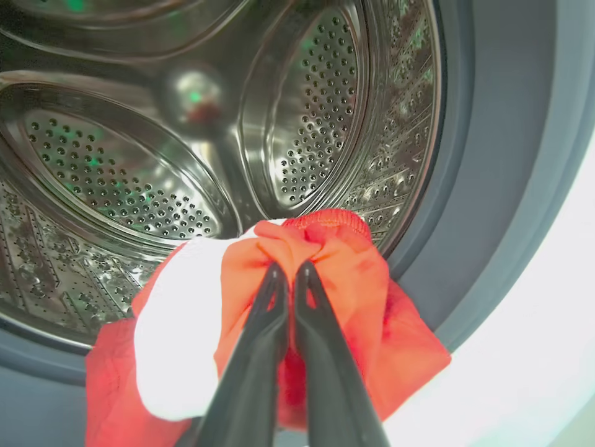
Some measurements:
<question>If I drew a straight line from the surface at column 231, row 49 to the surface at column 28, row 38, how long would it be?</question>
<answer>About 21.7 centimetres apart.</answer>
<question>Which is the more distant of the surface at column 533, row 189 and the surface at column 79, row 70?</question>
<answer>The surface at column 79, row 70, by depth.</answer>
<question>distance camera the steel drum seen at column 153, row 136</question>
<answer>Roughly 38.1 centimetres from the viewpoint.</answer>
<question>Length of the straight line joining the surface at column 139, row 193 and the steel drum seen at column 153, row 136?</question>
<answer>About 8.2 centimetres apart.</answer>
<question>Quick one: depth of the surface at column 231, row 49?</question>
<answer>33.0 centimetres.</answer>
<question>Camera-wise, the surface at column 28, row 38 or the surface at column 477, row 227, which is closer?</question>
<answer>The surface at column 477, row 227, it seems.</answer>
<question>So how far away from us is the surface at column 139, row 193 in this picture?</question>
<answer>Close to 41.1 centimetres.</answer>
